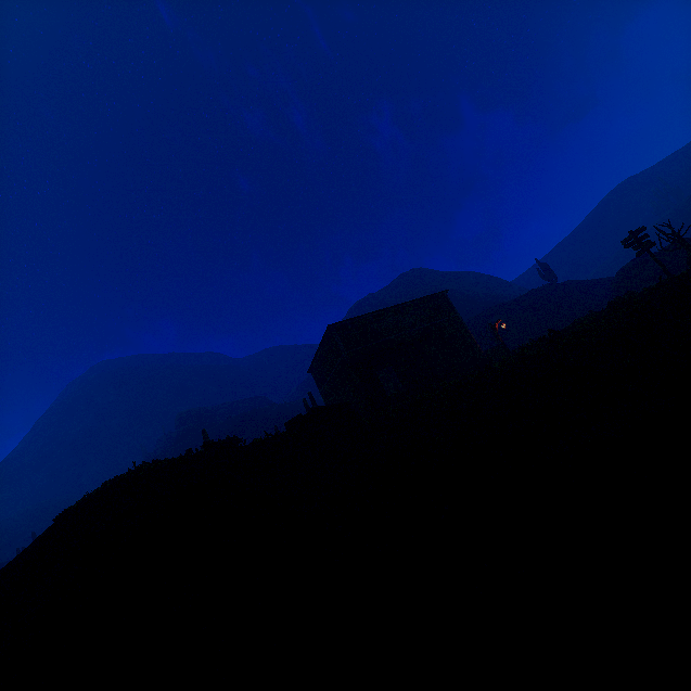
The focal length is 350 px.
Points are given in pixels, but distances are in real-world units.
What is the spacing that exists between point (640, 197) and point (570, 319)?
67.8m

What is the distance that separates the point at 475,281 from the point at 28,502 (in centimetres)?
9637

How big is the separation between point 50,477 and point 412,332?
292ft

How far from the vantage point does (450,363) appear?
79.5 feet

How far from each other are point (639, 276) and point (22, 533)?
280 ft

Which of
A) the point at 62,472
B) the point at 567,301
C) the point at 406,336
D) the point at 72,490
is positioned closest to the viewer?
the point at 406,336

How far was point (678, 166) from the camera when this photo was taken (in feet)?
254

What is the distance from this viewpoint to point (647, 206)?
251ft

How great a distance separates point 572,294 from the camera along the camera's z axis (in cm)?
3904

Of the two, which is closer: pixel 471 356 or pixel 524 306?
pixel 471 356

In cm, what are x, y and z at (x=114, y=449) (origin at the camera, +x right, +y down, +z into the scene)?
(-5170, 2330, 7775)

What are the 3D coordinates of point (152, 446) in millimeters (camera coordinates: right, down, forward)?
(-41907, 21900, 75444)

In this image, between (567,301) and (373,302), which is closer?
(567,301)

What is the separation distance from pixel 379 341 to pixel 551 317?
945 inches

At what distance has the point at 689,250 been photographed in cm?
1999

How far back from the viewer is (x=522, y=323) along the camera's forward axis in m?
38.6

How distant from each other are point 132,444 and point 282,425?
4837 cm

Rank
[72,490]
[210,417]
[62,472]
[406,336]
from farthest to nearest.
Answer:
[62,472] → [72,490] → [210,417] → [406,336]

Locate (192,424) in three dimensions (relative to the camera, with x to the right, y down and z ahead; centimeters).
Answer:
(-2455, 1271, 5582)

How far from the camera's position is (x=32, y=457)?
79.4 m

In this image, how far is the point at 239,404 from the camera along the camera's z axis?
6582 centimetres

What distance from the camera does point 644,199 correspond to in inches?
3056
